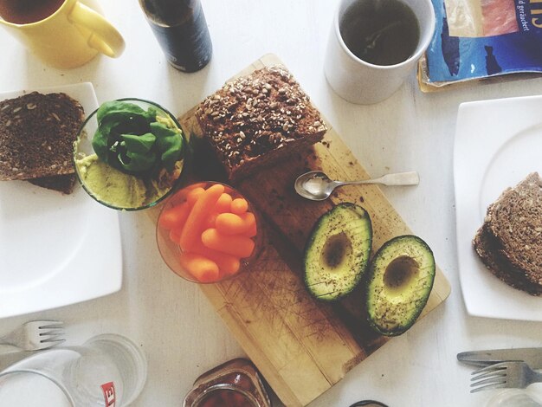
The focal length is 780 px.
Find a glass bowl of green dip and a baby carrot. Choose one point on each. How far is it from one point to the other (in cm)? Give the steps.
Glass bowl of green dip: at (130, 154), depth ≈ 68.5 cm
Baby carrot: at (199, 216), depth ≈ 72.6 cm
Gap in the image plane ≈ 7.9 cm
Depth gap = 72.6 - 68.5 = 4.1 cm
Total distance = √(gap in the image plane² + depth gap²) = √(7.9² + 4.1²) = 8.9 cm
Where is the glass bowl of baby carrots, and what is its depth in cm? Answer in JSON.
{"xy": [208, 232], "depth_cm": 72.2}
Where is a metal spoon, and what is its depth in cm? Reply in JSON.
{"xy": [327, 185], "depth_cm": 78.4}
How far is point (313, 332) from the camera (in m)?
0.784
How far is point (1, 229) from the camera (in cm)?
79.1
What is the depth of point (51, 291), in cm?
77.8
